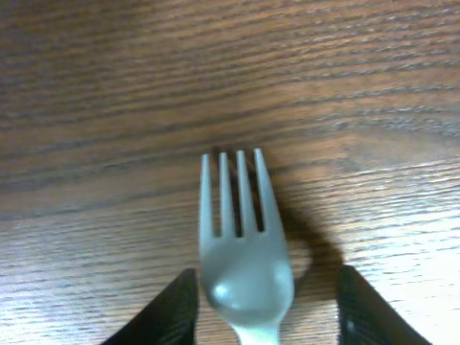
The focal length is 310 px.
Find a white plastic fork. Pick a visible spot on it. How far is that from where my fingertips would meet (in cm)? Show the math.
Where the fingertips would meet: at (258, 285), depth: about 9.5 cm
White plastic fork: at (247, 278), depth: about 9.0 cm
Ahead = object depth - fingertip depth = 9.0 - 9.5 = -0.5 cm
Right of the fingertips: about -0.3 cm
Down from the fingertips: about -0.4 cm
Straight-line distance = sqrt(ahead^2 + right^2 + down^2) = sqrt((-0.5)^2 + (-0.3)^2 + (-0.4)^2) = 0.7 cm
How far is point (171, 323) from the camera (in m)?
0.070
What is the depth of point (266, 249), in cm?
9.1
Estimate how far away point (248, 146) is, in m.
0.093
